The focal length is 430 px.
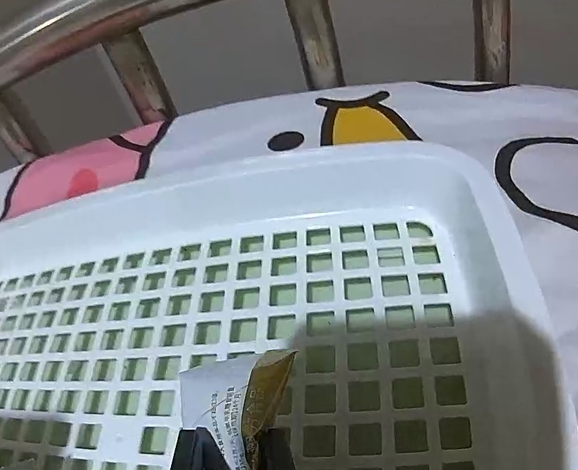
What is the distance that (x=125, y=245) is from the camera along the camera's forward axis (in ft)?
0.71

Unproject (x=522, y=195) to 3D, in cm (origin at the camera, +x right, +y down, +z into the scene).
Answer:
(12.2, -2.7, 20.0)

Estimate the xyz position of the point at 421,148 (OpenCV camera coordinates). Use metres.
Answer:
(0.062, -0.042, 0.191)

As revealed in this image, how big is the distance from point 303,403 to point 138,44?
10.95 inches

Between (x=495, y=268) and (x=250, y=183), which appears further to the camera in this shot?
(x=250, y=183)

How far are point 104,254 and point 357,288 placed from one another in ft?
0.45

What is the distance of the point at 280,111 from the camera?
0.981 feet

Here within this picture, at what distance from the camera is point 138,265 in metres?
0.20

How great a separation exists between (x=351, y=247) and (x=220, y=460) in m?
0.11

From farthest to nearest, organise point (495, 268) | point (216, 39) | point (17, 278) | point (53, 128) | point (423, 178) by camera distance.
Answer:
point (53, 128), point (216, 39), point (17, 278), point (423, 178), point (495, 268)

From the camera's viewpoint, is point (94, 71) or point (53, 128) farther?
point (53, 128)

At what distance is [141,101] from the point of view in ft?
1.06

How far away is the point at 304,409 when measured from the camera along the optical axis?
13.8 centimetres

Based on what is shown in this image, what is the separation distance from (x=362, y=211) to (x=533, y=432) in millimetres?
125

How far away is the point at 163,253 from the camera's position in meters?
0.21

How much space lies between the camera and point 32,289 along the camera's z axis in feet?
0.70

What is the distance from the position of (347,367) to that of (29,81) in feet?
1.08

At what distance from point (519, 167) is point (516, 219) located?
44 mm

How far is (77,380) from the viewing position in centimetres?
16.3

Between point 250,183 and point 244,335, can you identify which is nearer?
point 244,335

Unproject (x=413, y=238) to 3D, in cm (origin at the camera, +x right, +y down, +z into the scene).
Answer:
(5.5, 0.0, 18.5)

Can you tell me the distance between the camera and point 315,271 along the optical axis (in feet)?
0.59

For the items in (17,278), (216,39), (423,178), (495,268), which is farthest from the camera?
(216,39)
